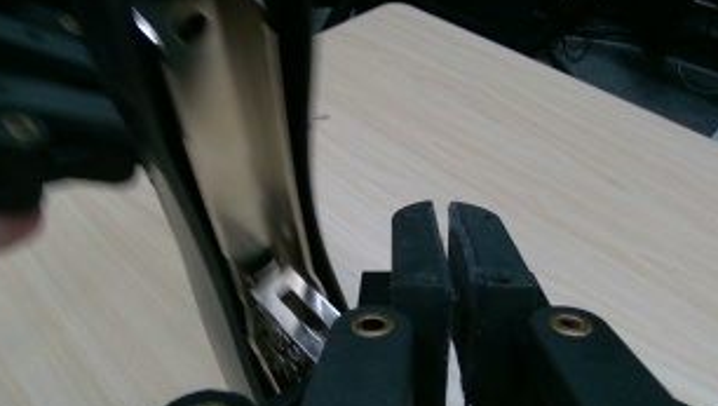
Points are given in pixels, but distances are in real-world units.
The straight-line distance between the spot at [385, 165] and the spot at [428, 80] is 0.13 m.
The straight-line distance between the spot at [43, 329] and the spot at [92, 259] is 0.05 m.
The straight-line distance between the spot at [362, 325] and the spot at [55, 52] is 0.11 m.
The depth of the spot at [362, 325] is 0.07 m.
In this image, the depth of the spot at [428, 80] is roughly 0.48 m.
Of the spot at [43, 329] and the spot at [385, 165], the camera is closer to the spot at [43, 329].
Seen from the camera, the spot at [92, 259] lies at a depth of 0.34 m.
